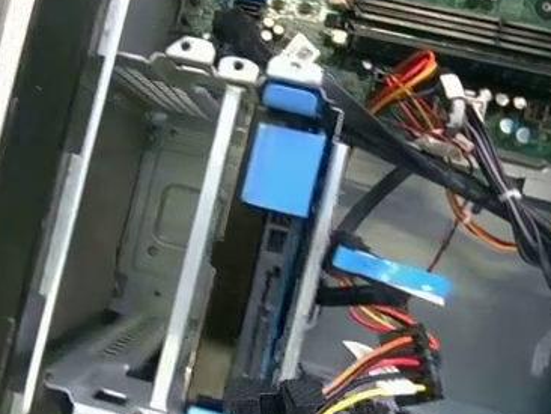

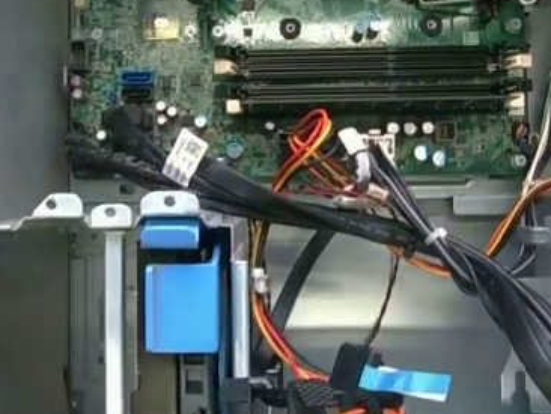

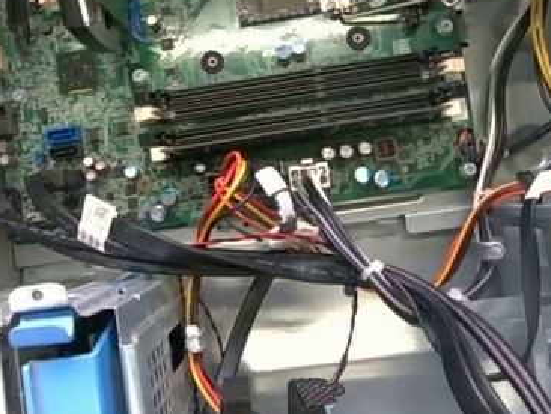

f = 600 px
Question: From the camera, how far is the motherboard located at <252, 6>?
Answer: 30.1 centimeters

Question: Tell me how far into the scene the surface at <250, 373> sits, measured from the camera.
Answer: 32.0 centimeters

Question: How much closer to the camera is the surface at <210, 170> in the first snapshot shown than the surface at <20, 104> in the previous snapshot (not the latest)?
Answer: 5.2 centimeters

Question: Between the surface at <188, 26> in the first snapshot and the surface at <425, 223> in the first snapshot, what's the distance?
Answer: 17.3 centimeters

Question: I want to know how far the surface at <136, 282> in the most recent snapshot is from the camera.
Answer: 22.4 centimeters

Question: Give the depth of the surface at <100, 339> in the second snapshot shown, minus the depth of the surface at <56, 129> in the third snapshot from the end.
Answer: 15.6 centimeters

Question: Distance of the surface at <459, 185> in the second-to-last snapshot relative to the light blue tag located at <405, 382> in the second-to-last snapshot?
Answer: 17.3 centimeters

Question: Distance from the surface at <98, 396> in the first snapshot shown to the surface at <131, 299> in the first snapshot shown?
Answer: 14.4 centimeters

